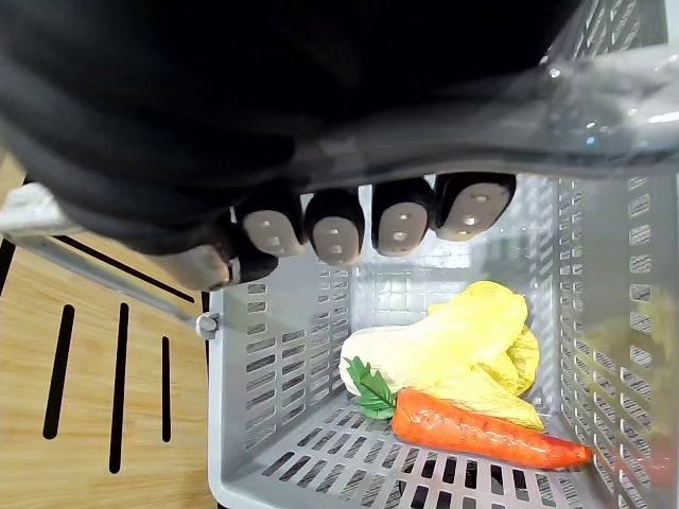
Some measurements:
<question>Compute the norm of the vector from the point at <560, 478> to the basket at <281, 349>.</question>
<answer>About 8.4 in.</answer>
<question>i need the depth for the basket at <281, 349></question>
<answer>About 10.8 in.</answer>
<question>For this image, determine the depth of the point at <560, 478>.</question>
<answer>About 8.2 in.</answer>
